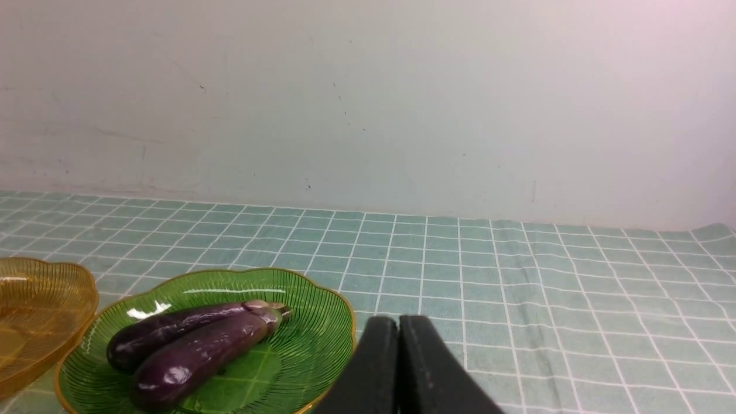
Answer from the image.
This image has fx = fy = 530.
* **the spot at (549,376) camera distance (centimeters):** 48.5
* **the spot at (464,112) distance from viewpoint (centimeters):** 75.3
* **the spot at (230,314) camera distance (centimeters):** 51.8
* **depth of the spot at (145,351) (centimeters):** 47.5
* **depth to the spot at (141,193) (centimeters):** 88.9
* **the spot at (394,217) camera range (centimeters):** 81.8
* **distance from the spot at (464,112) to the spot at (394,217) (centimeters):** 18.9
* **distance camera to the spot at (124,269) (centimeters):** 67.0
